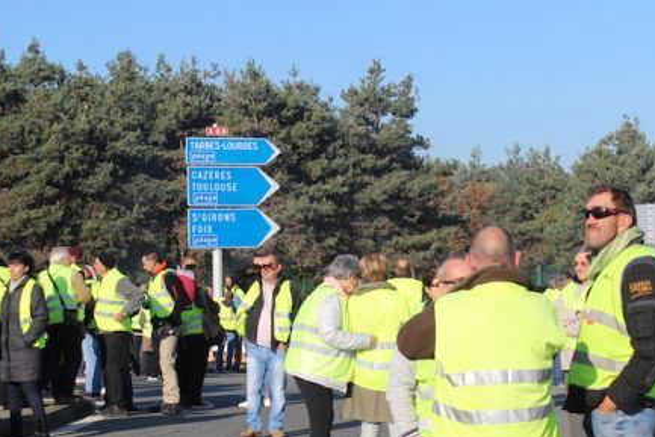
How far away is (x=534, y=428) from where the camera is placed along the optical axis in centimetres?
574

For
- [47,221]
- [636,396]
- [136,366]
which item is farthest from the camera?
[47,221]

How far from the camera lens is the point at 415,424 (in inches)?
264

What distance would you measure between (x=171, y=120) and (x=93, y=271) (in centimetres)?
3964

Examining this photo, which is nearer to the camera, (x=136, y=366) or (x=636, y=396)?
(x=636, y=396)

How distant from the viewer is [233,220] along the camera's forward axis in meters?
27.8

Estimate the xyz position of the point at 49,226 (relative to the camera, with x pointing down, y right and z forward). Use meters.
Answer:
(0.28, -10.13, 51.17)

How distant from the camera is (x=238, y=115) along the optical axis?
188 feet

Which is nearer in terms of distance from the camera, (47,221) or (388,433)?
(388,433)

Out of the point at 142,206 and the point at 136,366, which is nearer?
the point at 136,366

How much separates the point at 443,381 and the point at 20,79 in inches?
2015

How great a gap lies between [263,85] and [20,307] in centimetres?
4284

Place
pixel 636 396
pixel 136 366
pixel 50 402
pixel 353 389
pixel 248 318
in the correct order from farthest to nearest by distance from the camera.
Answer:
pixel 136 366 > pixel 50 402 > pixel 248 318 > pixel 353 389 > pixel 636 396

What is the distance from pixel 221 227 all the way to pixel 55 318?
35.0 ft

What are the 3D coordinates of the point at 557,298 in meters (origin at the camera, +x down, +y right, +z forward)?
(0.88, 2.52, 15.16)

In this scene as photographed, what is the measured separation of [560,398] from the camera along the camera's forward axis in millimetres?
20254

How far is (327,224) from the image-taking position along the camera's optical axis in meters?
56.7

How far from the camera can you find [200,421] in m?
17.3

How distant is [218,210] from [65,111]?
27.8 meters

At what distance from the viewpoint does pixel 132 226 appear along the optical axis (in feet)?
180

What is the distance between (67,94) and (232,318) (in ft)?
101

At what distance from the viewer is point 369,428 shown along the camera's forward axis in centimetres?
1143

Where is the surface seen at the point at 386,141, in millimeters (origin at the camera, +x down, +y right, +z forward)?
(-3277, 2512, 59386)
